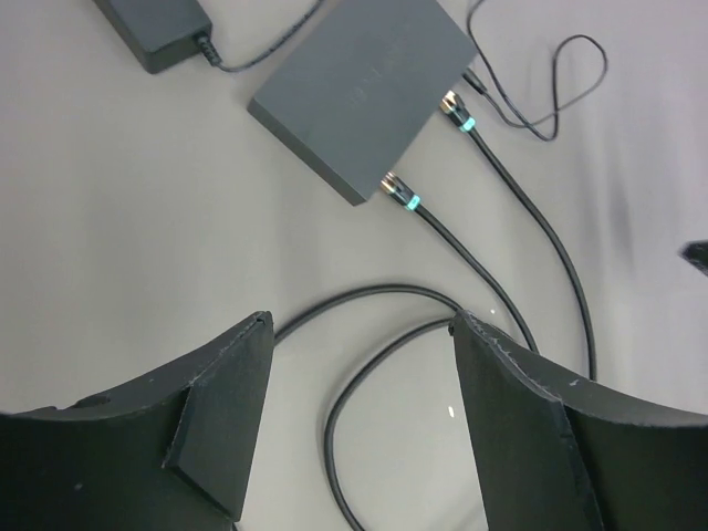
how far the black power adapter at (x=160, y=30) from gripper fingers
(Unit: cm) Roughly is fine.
22 cm

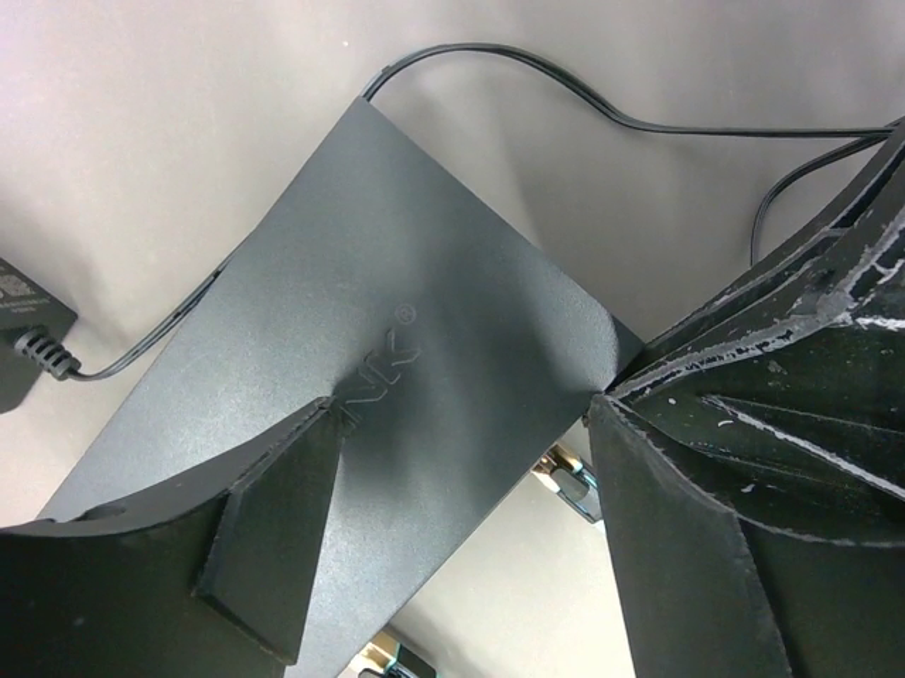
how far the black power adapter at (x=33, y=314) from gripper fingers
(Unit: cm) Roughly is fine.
13 cm

